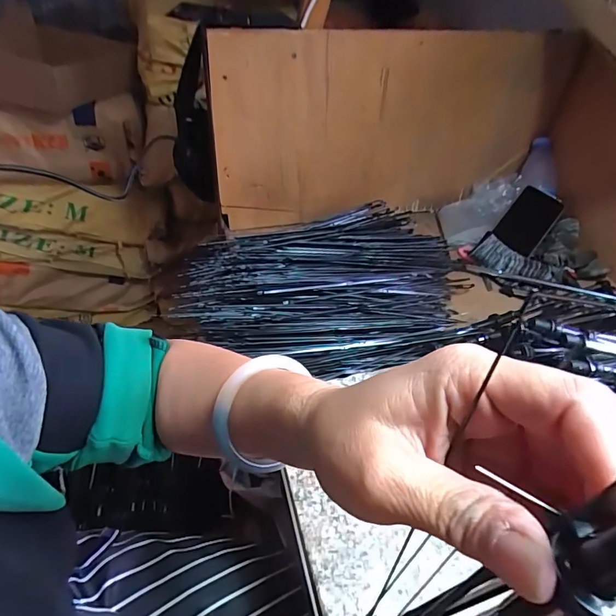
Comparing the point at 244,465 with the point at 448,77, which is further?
the point at 448,77

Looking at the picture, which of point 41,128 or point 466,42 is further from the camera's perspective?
point 41,128

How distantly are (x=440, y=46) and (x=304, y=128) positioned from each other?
0.745 ft

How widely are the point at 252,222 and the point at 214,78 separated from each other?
229mm

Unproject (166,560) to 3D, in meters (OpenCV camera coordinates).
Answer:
(-0.152, 0.270, 0.447)

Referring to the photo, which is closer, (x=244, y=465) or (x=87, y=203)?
(x=244, y=465)

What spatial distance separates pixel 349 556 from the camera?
34.1 centimetres

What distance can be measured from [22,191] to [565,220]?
119.9 centimetres

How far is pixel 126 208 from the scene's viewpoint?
3.649 feet

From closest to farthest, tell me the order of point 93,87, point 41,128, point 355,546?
point 355,546 < point 41,128 < point 93,87

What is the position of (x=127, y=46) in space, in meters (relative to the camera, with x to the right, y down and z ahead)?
(-0.473, -0.684, 1.094)

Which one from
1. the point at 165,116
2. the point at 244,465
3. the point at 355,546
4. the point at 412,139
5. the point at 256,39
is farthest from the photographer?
the point at 165,116

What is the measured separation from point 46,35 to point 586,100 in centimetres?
134.6

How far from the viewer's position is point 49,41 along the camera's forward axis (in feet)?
3.801

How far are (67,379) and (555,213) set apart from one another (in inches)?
30.02

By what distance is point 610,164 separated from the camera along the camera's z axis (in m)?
0.644

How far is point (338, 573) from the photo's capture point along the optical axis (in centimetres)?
33.0

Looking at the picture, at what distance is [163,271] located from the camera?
1207 mm

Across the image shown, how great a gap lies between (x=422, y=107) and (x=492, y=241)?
244 mm

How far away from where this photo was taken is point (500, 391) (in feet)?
0.407

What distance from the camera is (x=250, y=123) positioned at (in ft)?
2.200

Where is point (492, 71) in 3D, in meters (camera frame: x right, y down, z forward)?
(0.273, -0.350, 0.619)

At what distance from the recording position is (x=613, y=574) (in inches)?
3.55
